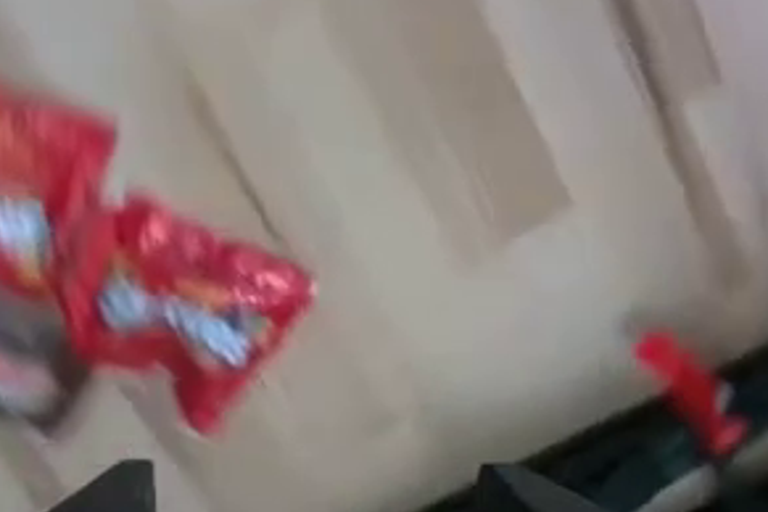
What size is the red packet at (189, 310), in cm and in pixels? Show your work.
True size ~ 7.8 cm
Edge pixels: (79, 241), (264, 358)
Apparent size = sqrt((264 - 79)**2 + (358 - 241)**2) = 219 px
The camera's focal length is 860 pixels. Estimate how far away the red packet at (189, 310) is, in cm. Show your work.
Depth = focal length * true size / apparent size = 860 * 7.8 / 219 = 30.6 cm
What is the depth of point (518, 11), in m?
0.274
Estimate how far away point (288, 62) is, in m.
0.284
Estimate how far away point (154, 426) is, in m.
0.338
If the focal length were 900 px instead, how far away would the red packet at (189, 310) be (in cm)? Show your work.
Depth = focal length * true size / apparent size = 900 * 7.8 / 219 = 32.1 cm
